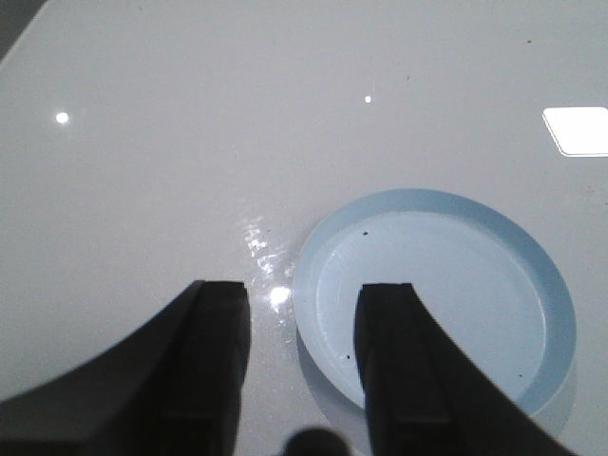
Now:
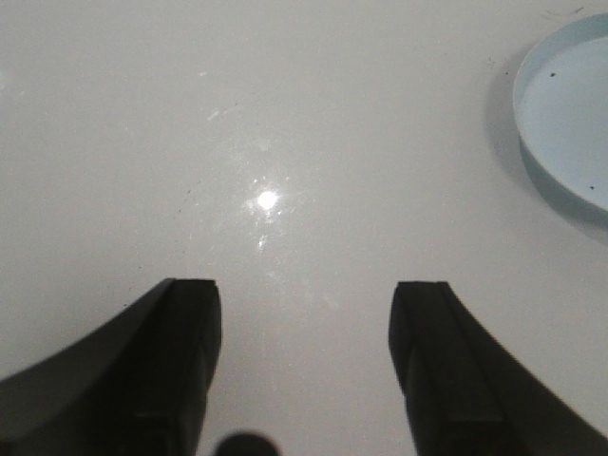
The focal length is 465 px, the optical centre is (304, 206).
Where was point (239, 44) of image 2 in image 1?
[346, 119]
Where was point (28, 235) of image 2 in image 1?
[103, 232]
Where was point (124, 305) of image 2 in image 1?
hidden
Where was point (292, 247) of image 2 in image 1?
hidden
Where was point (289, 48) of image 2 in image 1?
[392, 133]
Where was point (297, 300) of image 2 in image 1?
hidden
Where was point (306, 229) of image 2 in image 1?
hidden
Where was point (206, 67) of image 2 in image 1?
[311, 131]
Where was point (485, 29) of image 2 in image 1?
[586, 162]
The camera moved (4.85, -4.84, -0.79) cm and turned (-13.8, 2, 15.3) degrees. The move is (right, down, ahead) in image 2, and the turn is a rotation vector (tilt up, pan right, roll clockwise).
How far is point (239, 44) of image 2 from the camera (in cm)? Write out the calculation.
In image 1: (346, 119)
Lens distortion: small
Corrected for the turn = (346, 119) rotated by (13.8, -2, -15.3) degrees = (290, -10)
Parallax in y = -10 - 44 = -54 px
Pixels from centre = -10 - 206 = -216 px
Depth = (focal length * move down - pixels from centre * move ahead) / parallax = (465 * (-4.84) - (-216) * (-0.79)) / (-54) = (-2250.6 - 170.64) / (-54) = -2421.24 / (-54) = 44.8 cm
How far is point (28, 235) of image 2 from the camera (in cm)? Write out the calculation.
In image 1: (103, 232)
Lens distortion: small
Corrected for the turn = (103, 232) rotated by (13.8, -2, -15.3) degrees = (82, 176)
Parallax in y = 176 - 235 = -59 px
Pixels from centre = 176 - 206 = -30 px
Depth = (focal length * move down - pixels from centre * move ahead) / parallax = (465 * (-4.84) - (-30) * (-0.79)) / (-59) = (-2250.6 - 23.7) / (-59) = -2274.3 / (-59) = 38.5 cm
